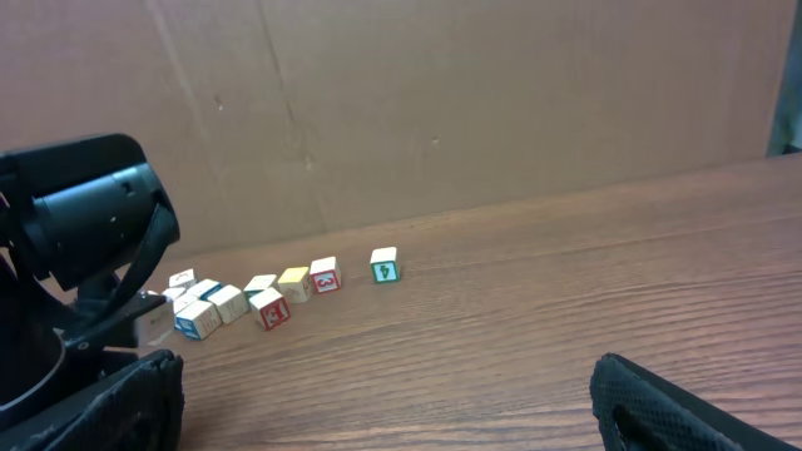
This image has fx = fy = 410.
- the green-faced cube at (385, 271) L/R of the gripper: left
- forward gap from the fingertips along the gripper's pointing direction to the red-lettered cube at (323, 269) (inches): 13
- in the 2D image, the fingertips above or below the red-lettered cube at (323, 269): below
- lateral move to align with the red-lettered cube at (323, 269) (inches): left 3
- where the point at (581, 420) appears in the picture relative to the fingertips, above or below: below
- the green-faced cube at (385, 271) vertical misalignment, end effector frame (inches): down 7
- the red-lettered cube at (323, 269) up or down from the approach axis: down
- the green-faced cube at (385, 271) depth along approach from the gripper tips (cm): 34
